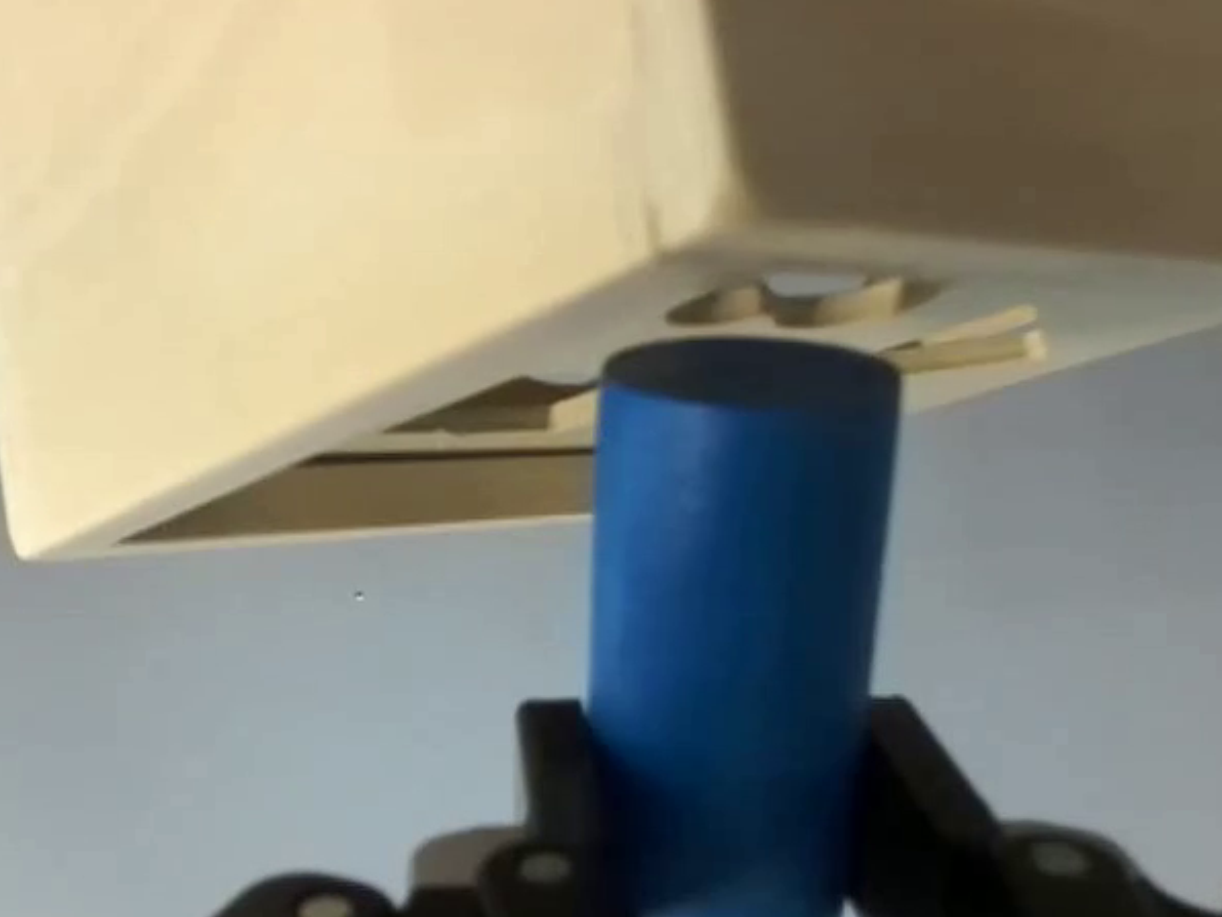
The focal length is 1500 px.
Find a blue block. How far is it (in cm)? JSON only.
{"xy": [743, 565], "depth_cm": 13.9}
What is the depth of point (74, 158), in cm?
17.9
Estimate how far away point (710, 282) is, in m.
0.11
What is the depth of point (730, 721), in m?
0.14
